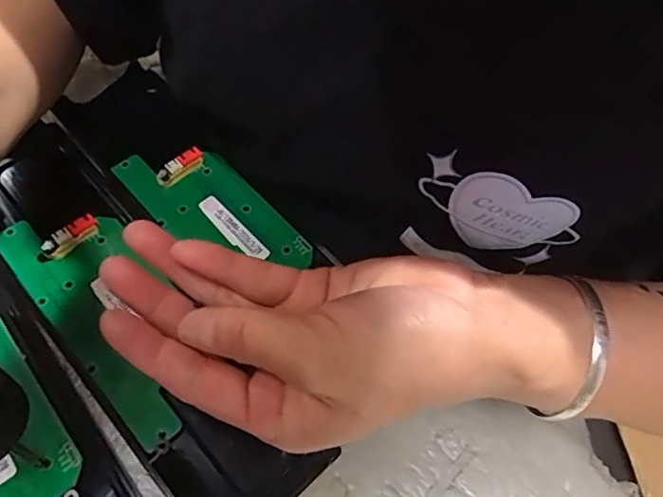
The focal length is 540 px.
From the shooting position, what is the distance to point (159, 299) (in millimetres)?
200

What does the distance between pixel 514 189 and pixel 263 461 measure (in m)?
0.15

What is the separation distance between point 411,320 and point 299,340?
1.45 inches

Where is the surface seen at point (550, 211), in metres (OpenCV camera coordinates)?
(0.078, -0.013, 0.194)

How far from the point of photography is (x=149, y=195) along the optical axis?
294 millimetres

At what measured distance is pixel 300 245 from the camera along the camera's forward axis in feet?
0.94

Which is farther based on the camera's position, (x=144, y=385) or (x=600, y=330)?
(x=144, y=385)

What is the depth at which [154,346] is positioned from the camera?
0.19m

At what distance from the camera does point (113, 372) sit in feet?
0.80

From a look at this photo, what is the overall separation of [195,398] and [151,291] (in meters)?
0.04

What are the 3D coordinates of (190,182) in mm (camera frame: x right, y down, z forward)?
(-79, -37, 300)

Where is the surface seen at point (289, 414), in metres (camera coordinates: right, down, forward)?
(-0.014, 0.057, 0.185)

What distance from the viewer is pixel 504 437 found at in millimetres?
256

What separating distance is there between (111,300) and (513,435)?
0.20 m

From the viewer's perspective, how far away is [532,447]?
0.25 meters

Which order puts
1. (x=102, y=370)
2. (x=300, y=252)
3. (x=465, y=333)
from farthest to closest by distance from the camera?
(x=300, y=252)
(x=102, y=370)
(x=465, y=333)

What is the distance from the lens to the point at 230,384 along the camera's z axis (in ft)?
0.63

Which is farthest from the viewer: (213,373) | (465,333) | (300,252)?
(300,252)

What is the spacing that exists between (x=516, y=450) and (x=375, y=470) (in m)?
0.07

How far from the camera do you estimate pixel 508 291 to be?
0.641ft

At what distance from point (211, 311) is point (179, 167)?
0.13 metres

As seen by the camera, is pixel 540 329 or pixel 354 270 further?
pixel 354 270
